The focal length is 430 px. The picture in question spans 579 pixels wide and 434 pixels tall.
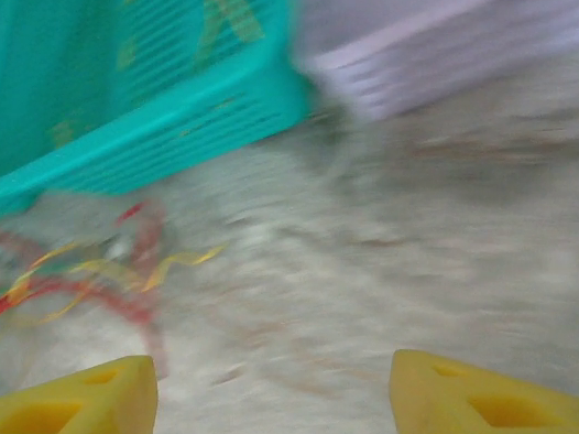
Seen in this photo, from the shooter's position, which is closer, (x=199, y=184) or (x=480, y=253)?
(x=480, y=253)

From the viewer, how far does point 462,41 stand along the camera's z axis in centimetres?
20.3

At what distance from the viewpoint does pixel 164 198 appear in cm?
34.0

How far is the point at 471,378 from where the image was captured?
0.078 m

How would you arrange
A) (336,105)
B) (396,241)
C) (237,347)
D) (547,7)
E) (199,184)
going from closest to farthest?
(547,7) < (396,241) < (237,347) < (336,105) < (199,184)

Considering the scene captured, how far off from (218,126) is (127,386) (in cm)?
20.1

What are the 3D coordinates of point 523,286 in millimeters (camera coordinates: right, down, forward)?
(112, 34, 211)

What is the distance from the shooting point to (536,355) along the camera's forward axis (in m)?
0.201

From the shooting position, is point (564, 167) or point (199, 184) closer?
point (564, 167)

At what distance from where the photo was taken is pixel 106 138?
22.4cm

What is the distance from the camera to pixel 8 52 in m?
0.340

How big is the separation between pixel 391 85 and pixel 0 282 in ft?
1.347

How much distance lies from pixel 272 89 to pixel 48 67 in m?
0.253

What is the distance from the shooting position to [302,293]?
26.2cm

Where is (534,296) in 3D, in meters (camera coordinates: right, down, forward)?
(0.115, 0.038, 0.208)

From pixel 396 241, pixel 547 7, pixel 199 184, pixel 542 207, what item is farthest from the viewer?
pixel 199 184

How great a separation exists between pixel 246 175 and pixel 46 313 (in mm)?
222

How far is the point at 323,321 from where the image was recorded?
251 mm

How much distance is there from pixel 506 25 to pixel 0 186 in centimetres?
29.7

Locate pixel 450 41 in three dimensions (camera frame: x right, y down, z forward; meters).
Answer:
(0.075, -0.082, 0.202)

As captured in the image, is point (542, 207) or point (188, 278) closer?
point (542, 207)

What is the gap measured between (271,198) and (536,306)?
0.539 feet

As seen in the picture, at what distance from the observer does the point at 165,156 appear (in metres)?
0.292
